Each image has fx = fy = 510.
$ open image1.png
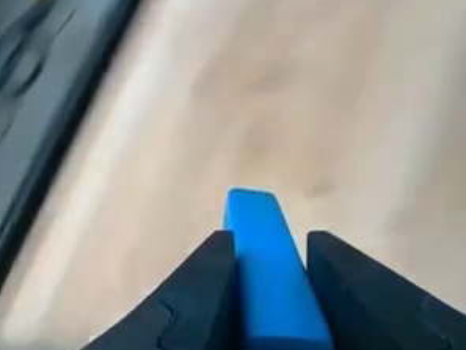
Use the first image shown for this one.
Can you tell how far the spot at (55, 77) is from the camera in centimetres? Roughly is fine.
~216 centimetres
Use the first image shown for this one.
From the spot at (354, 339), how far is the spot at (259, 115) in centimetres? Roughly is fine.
~29 centimetres
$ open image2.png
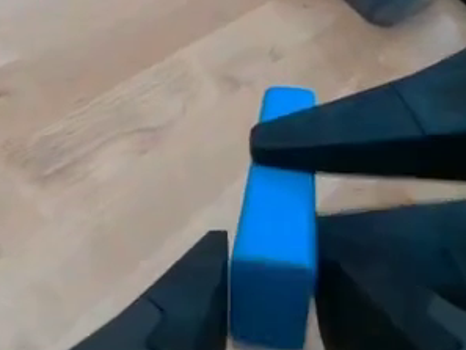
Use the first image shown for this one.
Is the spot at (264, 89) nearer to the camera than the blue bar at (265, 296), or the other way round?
The blue bar at (265, 296)
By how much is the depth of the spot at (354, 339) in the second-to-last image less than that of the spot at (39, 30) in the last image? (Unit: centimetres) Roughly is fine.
24 centimetres
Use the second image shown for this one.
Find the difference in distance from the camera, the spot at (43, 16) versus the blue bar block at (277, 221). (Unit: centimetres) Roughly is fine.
~23 centimetres
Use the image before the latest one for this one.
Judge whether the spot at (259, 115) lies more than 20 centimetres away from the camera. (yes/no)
Yes
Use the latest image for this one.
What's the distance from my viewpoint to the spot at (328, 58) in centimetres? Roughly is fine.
~40 centimetres
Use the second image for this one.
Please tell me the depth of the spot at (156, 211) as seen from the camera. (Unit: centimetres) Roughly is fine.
~28 centimetres
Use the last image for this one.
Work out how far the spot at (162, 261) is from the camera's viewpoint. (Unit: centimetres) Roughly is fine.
~26 centimetres
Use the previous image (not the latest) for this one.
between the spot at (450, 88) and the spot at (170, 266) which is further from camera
The spot at (170, 266)
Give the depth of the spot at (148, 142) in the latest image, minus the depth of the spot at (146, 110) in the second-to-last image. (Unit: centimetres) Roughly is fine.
-13 centimetres
